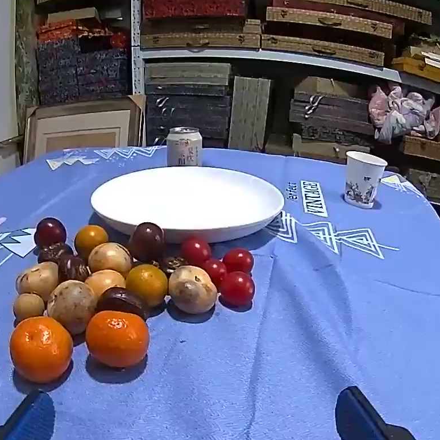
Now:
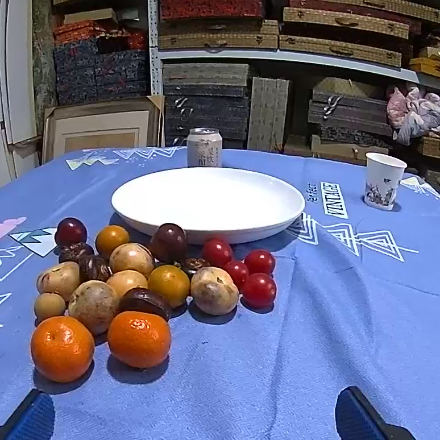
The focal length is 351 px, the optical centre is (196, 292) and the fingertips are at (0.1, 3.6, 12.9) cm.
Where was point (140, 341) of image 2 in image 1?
[118, 341]
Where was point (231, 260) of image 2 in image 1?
[209, 259]
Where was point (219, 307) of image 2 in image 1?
[197, 306]
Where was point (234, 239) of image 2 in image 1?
[213, 238]
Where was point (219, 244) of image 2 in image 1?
[198, 243]
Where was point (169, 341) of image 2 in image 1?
[147, 340]
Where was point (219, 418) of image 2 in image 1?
[197, 417]
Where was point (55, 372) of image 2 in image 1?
[34, 373]
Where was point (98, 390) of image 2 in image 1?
[77, 390]
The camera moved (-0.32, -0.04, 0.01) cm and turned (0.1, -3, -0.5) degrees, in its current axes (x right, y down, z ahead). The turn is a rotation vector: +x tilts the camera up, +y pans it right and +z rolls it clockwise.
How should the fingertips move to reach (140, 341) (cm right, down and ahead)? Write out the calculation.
Match in image 1: (118, 341)
Lens distortion: small
Corrected for the turn = (118, 341) rotated by (-0.1, 3, 0.5) degrees = (137, 341)
Disparity in x = 137 - 140 = -3 px, too small to triangulate
Estimated depth ~ 23.2 cm
Right of the camera = (x - centre x) * depth / focal length = (140 - 196) * 23.2 / 351 = -3.7 cm
Down from the camera = (y - centre y) * depth / focal length = (341 - 292) * 23.2 / 351 = 3.2 cm
From the fingertips = (right, down, depth) - fingertips = (-3.7, 3.2, 23.2) - (0.1, 3.6, 12.9) = (-3.8, -0.4, 10.3) cm
If I closed now, would that point be between the fingertips? no
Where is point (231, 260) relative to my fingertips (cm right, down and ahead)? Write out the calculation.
Match in image 1: (209, 259)
Lens distortion: small
Corrected for the turn = (209, 259) rotated by (-0.1, 3, 0.5) degrees = (228, 260)
Disparity in x = 228 - 231 = -3 px, too small to triangulate
Estimated depth ~ 35.6 cm
Right of the camera = (x - centre x) * depth / focal length = (231 - 196) * 35.6 / 351 = 3.5 cm
Down from the camera = (y - centre y) * depth / focal length = (260 - 292) * 35.6 / 351 = -3.2 cm
From the fingertips = (right, down, depth) - fingertips = (3.5, -3.2, 35.6) - (0.1, 3.6, 12.9) = (3.4, -6.8, 22.7) cm
If I closed now, would that point be between the fingertips? no
